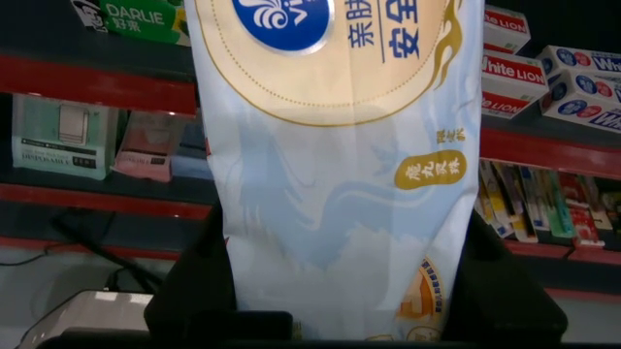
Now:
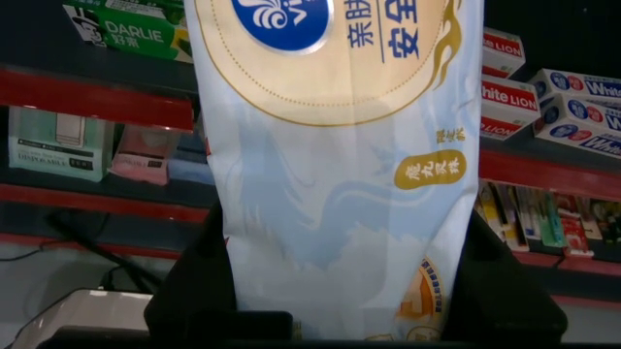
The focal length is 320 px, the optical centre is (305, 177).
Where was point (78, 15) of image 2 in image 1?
[79, 0]
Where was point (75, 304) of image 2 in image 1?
[80, 306]
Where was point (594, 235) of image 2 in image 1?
[604, 225]
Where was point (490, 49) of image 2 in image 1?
[494, 26]
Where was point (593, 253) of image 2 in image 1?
[604, 243]
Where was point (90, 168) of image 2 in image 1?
[93, 166]
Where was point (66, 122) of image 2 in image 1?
[69, 120]
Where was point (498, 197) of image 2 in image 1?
[504, 188]
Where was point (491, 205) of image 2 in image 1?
[498, 196]
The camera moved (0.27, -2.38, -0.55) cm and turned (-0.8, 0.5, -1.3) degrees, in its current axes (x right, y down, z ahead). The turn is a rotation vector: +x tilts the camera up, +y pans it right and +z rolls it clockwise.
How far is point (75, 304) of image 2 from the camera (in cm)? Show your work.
Match in image 1: (80, 306)
Lens distortion: small
With the camera's turn undone = (80, 306) rotated by (0.8, -0.5, 1.3) degrees = (74, 296)
Shift in y = 296 - 304 = -8 px, too small to triangulate
Depth by eye: about 96.8 cm
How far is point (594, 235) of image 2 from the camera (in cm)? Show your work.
Match in image 1: (604, 225)
Lens distortion: small
With the camera's turn undone = (604, 225) rotated by (0.8, -0.5, 1.3) degrees = (597, 227)
Shift in y = 227 - 235 = -8 px, too small to triangulate
Depth by eye: about 85.7 cm
